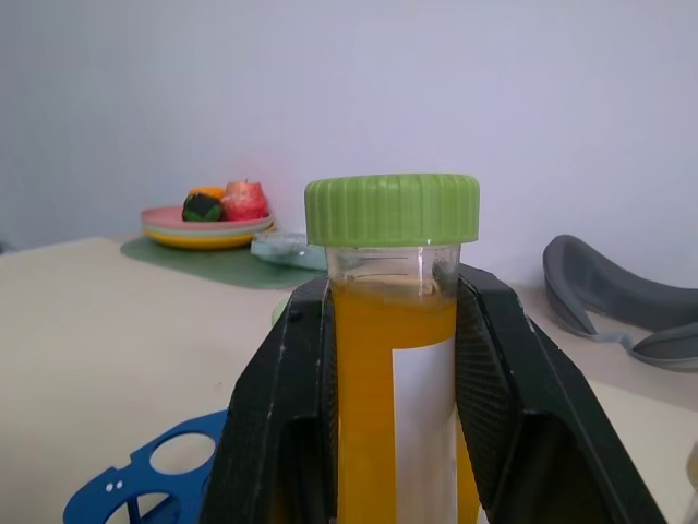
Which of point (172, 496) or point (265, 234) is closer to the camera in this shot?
point (172, 496)

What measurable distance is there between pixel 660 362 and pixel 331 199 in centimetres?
41.9

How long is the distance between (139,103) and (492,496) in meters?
0.936

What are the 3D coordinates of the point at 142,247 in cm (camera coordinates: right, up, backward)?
(-31.9, 2.2, -68.1)

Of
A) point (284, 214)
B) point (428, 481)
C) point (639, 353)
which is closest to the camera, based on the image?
point (428, 481)

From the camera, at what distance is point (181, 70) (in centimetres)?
77.3

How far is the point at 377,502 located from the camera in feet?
0.270

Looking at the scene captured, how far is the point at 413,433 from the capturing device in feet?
0.261

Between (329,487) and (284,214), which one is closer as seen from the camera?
(329,487)

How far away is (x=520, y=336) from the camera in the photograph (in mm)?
67

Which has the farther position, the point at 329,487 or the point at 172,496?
the point at 172,496

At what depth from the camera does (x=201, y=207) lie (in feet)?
2.189

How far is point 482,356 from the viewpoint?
0.226 ft

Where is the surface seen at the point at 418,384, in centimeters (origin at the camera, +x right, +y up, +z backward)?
(1.4, -2.2, -7.8)

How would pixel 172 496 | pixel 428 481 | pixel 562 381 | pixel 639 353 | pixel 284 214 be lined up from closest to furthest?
pixel 562 381 < pixel 428 481 < pixel 172 496 < pixel 639 353 < pixel 284 214

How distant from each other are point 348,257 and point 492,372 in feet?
0.099

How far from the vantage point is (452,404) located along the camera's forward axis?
8.4 cm

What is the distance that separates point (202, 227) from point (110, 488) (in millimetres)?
498

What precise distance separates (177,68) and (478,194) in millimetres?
840

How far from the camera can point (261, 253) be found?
1.762ft

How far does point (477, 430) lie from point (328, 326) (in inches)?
1.20

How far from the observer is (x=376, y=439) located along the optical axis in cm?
7.9

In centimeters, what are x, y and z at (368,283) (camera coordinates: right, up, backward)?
(0.4, -0.4, -7.7)
